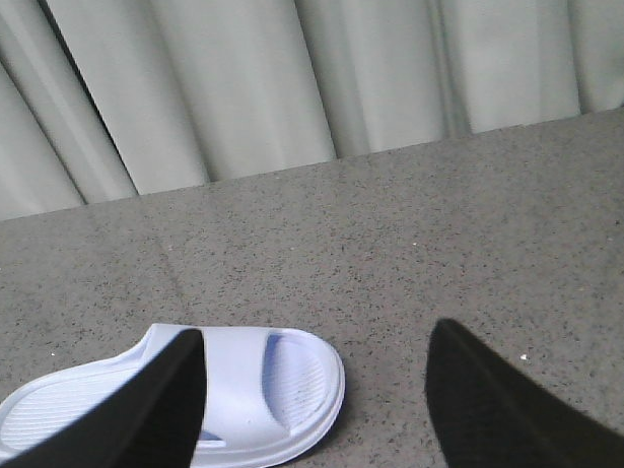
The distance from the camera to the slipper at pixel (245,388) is thirty centimetres.
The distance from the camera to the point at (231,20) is fifty-five centimetres.
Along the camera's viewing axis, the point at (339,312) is forty centimetres out.
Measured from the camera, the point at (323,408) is twenty-nine centimetres away.
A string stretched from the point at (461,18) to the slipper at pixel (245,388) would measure forty-six centimetres.
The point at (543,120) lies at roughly fifty-nine centimetres from the camera.
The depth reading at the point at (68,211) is sixty-six centimetres.
